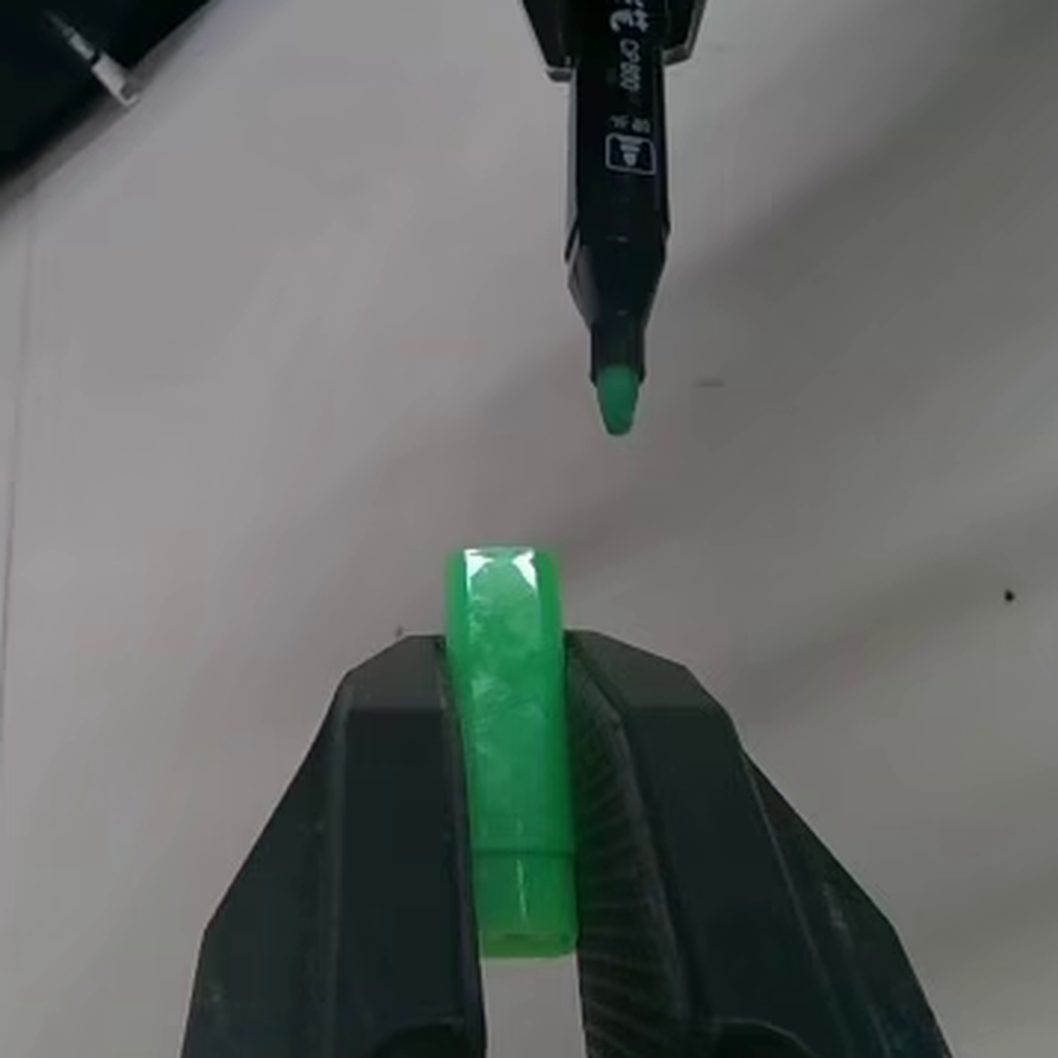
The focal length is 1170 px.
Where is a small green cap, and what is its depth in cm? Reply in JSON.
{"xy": [503, 728], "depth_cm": 9.1}
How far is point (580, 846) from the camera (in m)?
0.085
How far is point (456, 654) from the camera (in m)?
0.095
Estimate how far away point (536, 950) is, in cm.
8.6
